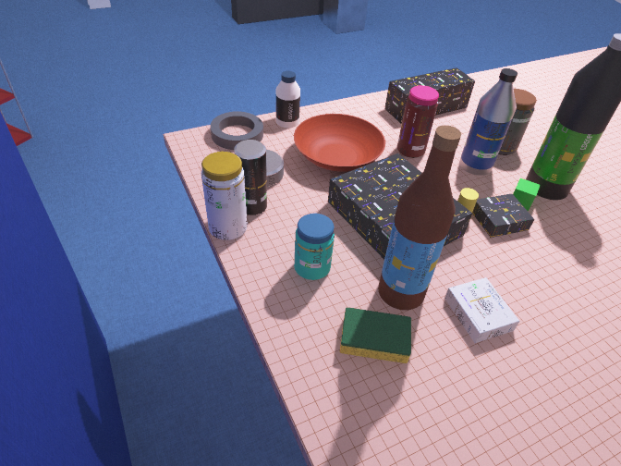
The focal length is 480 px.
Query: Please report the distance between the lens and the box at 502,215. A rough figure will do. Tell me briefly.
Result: The box at 502,215 sits about 87 centimeters away.
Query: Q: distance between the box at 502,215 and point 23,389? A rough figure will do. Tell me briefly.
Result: About 77 centimeters, straight-line.
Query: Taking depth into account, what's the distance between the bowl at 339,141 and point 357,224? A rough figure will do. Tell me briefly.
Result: approx 27 centimeters
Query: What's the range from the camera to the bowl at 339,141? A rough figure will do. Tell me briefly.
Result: Estimated at 105 centimeters.
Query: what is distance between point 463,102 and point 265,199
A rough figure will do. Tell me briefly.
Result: Roughly 61 centimeters in a straight line.
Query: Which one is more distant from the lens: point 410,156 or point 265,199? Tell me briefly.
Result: Point 410,156 is more distant.
